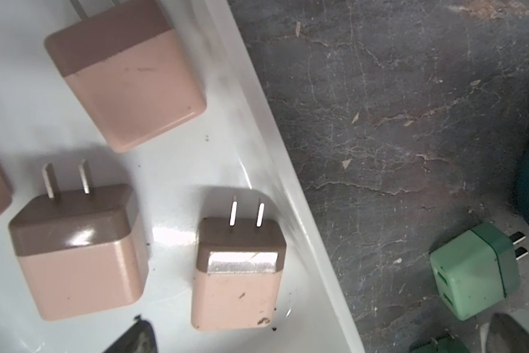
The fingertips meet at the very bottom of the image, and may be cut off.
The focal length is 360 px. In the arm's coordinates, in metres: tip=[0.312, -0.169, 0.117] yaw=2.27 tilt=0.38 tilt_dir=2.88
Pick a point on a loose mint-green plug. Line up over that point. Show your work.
Loose mint-green plug: pixel (472, 273)
Spot straight below the gripper: (257, 209)
Offset right in the picture: about 0.128 m
Offset up in the picture: about -0.054 m
Picture right, in the arm's axes = (cos(yaw), sin(yaw)) = (cos(2.27), sin(2.27)) = (-0.644, 0.765)
Picture up, in the arm's axes = (-sin(yaw), cos(yaw)) = (-0.765, -0.644)
Move = offset right * picture right + offset up * picture up = 0.128 * (-0.644, 0.765) + (-0.054) * (-0.765, -0.644) = (-0.041, 0.133) m
New position = tip + move = (0.312, -0.169) + (-0.041, 0.133) = (0.271, -0.036) m
Length of the move = sqrt((-0.041)^2 + 0.133^2) = 0.139 m
Lined up before moving (within 0.02 m)? 0.139 >= 0.02, so no
